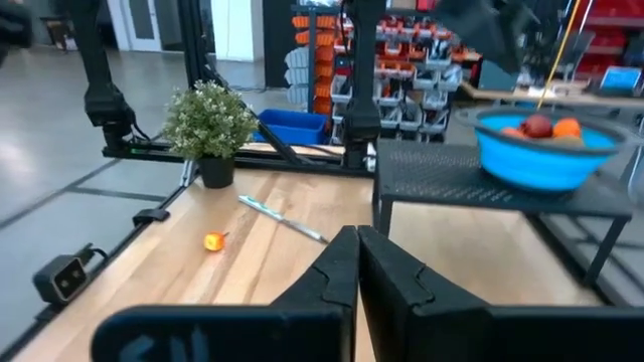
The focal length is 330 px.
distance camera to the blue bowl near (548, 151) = 0.40 meters
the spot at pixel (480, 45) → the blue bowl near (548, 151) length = 0.18 meters
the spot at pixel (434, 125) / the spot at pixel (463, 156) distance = 1.84 meters
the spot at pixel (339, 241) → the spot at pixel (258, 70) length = 5.05 meters
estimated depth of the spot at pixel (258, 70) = 4.77 meters
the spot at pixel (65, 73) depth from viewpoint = 5.10 meters
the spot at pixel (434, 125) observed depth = 2.28 meters
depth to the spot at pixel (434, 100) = 2.17 meters
